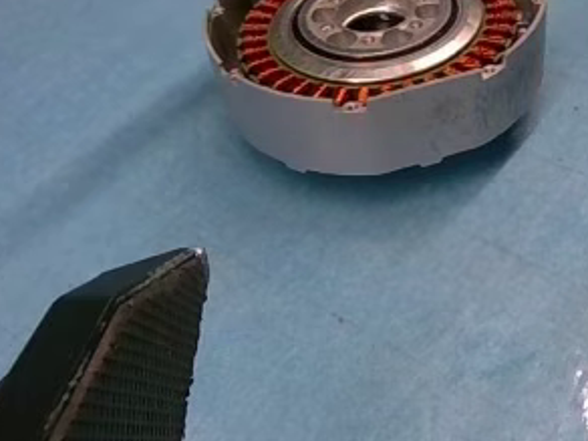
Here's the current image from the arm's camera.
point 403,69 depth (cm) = 18.7
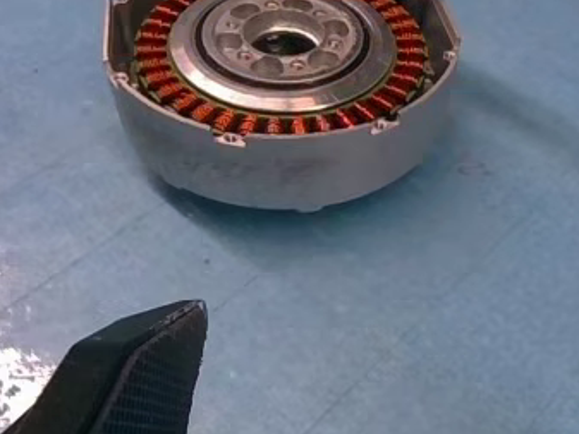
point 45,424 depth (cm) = 7.0
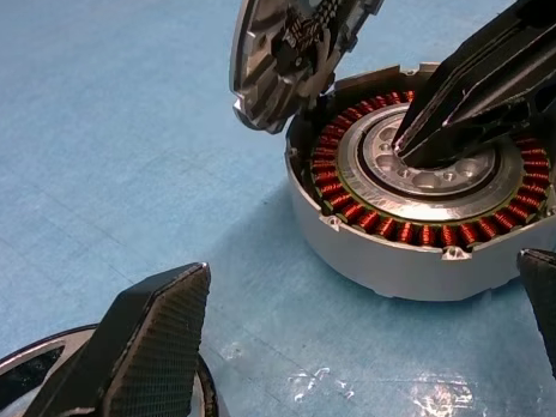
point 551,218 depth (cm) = 12.0
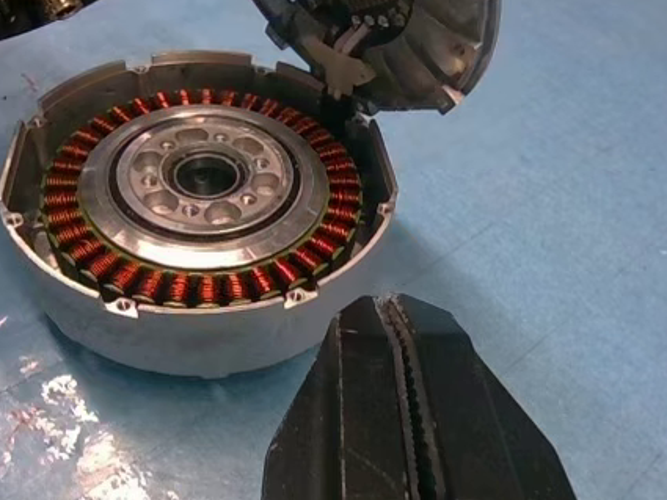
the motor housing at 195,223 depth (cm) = 14.7
